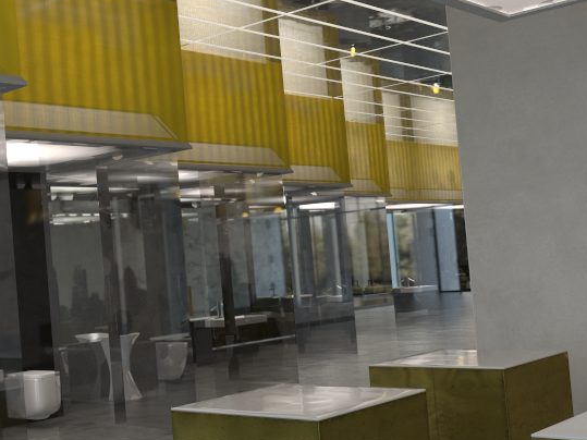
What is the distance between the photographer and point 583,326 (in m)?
11.7

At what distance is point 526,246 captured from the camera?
12.1 meters

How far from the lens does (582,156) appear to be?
11.7 metres

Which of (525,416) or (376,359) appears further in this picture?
(376,359)

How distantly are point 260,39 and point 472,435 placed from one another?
28.2 ft

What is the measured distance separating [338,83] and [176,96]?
327 inches

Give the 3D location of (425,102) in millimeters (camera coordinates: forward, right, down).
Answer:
(24709, 3062, -2864)

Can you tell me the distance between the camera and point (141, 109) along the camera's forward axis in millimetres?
12118

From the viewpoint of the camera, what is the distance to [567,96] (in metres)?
11.8

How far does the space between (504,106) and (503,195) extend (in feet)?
3.47

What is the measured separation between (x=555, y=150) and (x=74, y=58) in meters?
5.65

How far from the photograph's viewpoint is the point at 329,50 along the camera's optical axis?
56.9 feet

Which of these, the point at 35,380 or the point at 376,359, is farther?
the point at 376,359

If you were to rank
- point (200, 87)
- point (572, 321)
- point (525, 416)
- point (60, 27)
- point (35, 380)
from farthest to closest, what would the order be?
point (200, 87), point (35, 380), point (572, 321), point (60, 27), point (525, 416)

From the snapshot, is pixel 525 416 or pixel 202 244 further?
pixel 202 244

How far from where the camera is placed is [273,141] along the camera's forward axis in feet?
57.3

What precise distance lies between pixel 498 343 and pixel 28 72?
6485mm

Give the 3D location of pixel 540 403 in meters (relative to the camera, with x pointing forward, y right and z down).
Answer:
(9.55, 2.19, 1.72)

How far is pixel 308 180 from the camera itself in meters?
21.3

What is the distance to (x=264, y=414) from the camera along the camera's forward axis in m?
6.68

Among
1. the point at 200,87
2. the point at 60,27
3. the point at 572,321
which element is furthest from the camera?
the point at 200,87

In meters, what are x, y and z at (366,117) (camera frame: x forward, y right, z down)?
(26.13, 1.79, -2.71)

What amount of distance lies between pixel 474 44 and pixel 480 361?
14.7 ft
